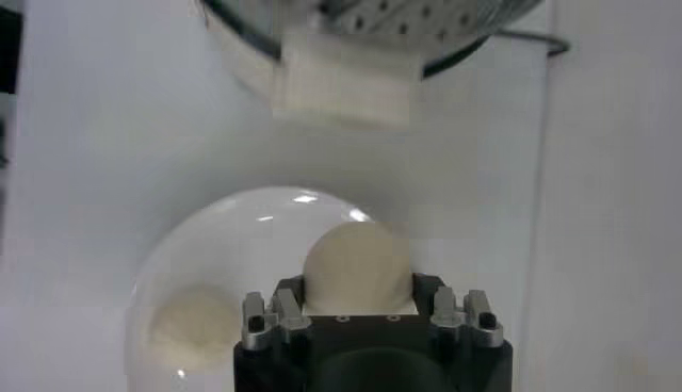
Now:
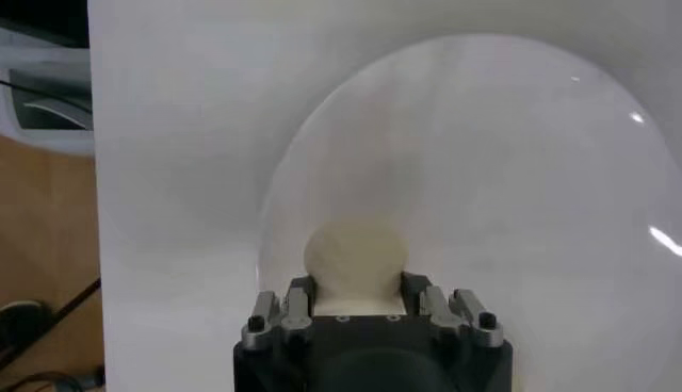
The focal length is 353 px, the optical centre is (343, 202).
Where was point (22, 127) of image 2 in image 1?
out of view
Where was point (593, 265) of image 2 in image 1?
hidden
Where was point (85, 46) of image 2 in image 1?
out of view
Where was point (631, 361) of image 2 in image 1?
out of view
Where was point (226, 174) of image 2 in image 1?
[103, 260]
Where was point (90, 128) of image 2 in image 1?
out of view
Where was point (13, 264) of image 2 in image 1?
out of view
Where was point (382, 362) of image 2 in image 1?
on the gripper
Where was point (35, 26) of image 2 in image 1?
out of view
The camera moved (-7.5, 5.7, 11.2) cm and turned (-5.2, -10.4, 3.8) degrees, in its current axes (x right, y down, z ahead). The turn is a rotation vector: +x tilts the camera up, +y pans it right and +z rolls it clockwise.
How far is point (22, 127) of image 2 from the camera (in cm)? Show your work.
Match in image 1: out of view, so can't triangulate
Estimated depth ≈ 71.7 cm
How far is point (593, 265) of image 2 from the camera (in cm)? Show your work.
Match in image 1: hidden, so can't triangulate
Estimated depth ≈ 26.2 cm
